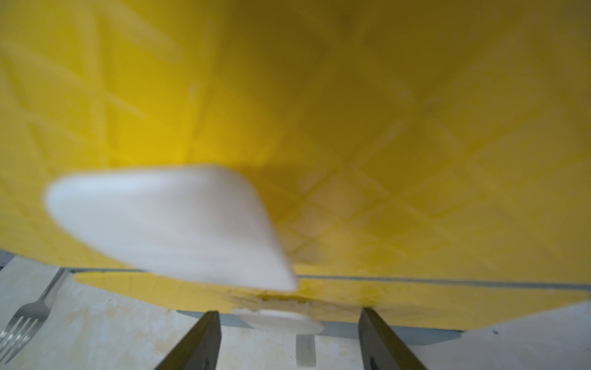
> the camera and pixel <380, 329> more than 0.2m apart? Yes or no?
no
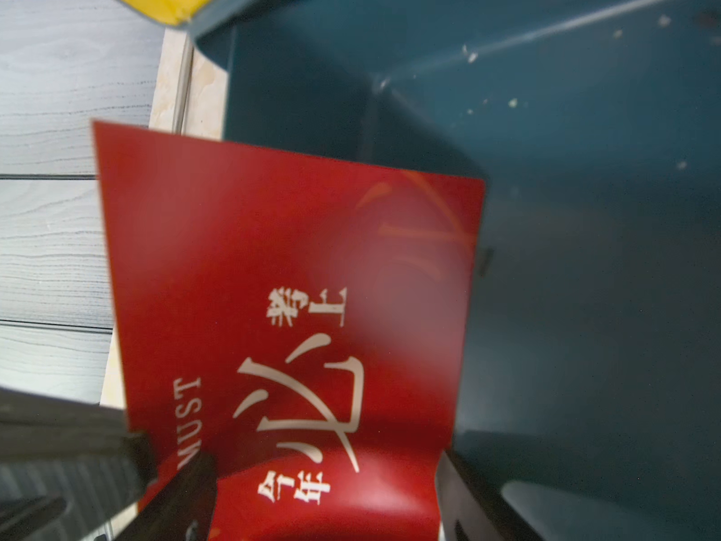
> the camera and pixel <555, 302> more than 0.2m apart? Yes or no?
no
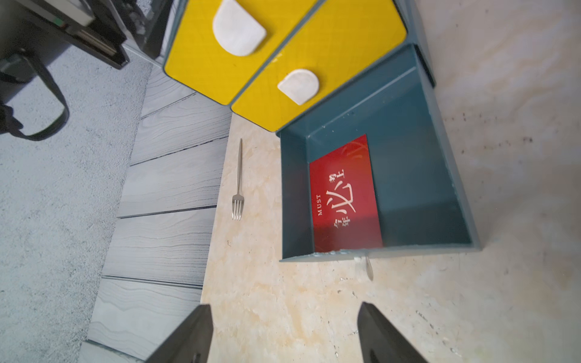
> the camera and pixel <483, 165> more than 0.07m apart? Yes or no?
yes
